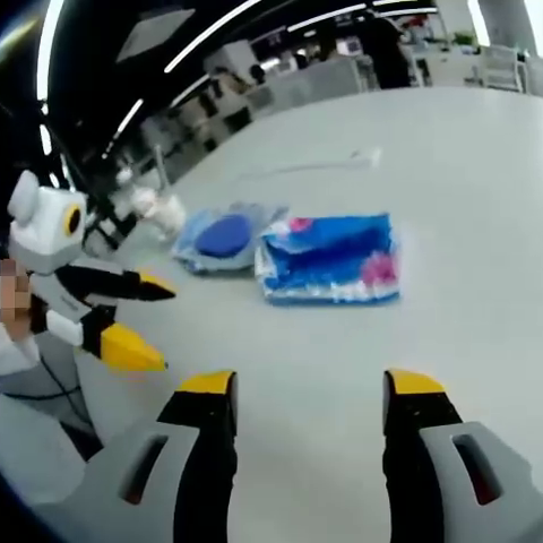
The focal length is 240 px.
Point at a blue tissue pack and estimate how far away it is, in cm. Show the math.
Pixel: (325, 259)
Edges: (255, 265), (396, 258)
Apparent size = sqrt((396 - 255)^2 + (265 - 258)^2) = 141 px
Real size ≈ 13.3 cm
Depth = focal length * real size / apparent size = 240 * 13.3 / 141 = 22.6 cm
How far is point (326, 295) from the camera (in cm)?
20.4
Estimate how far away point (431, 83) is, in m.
1.829
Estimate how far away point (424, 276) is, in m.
0.183
